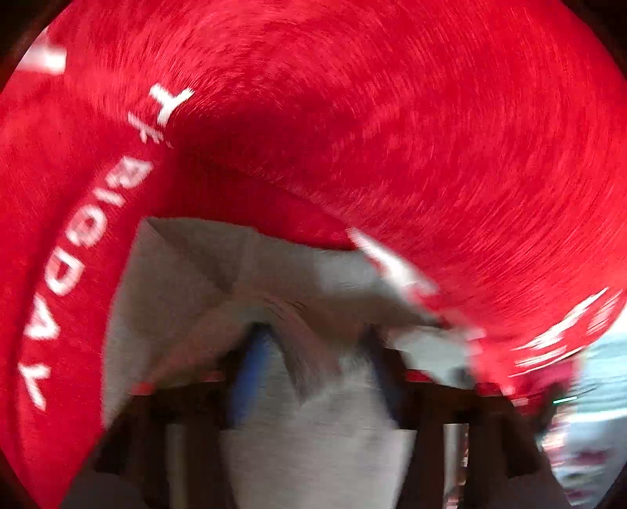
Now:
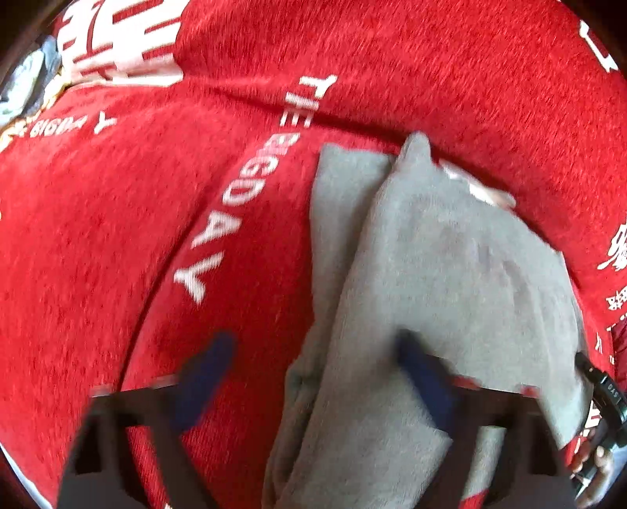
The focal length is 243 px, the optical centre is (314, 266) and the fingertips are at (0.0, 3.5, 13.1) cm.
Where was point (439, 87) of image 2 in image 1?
[359, 146]
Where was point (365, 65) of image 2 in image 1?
[238, 76]
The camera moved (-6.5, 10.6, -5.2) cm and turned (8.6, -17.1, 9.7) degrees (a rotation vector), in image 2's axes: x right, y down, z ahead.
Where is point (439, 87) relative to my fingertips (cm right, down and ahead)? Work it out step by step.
In image 1: (359, 146)
Lens distortion: too large to triangulate
Depth by eye: about 14.6 cm
Right of the camera: about 10.8 cm
Down from the camera: about -15.5 cm
Offset = (right, down, depth) - fingertips = (10.8, -15.5, 14.6) - (0.0, 3.5, 13.1) = (10.8, -19.0, 1.5) cm
Between the fingers? no
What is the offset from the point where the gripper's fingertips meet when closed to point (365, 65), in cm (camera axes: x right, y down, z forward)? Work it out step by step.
In image 1: (238, 76)
Lens distortion: too large to triangulate
Depth by eye: about 15.4 cm
Right of the camera: about 4.4 cm
Down from the camera: about -17.5 cm
Offset = (right, down, depth) - fingertips = (4.4, -17.5, 15.4) - (0.0, 3.5, 13.1) = (4.4, -21.0, 2.3) cm
Between the fingers? no
